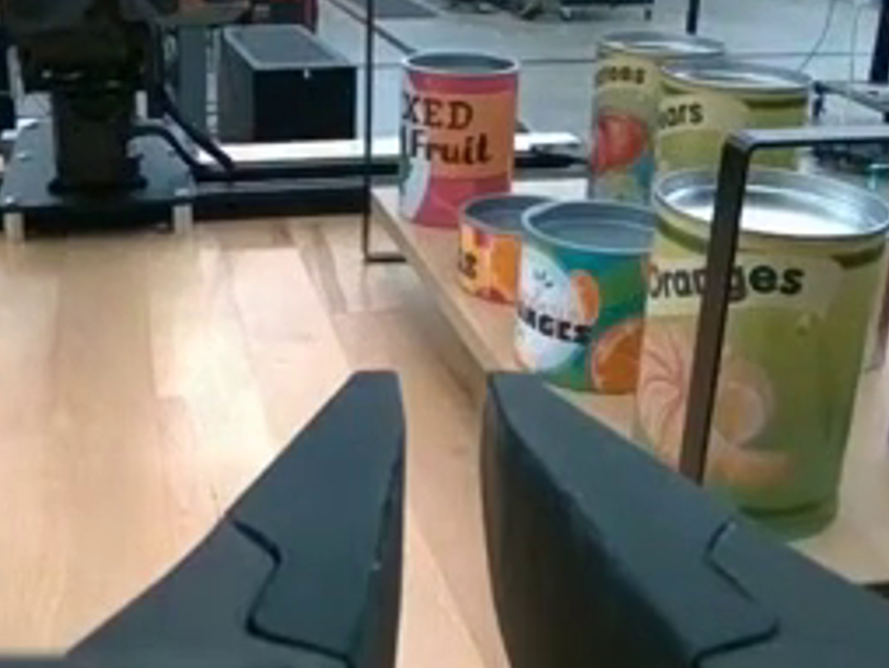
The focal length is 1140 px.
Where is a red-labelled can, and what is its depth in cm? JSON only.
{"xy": [460, 89], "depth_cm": 58.6}
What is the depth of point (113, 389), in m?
0.53
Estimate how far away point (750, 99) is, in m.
0.49
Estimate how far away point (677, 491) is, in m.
0.08
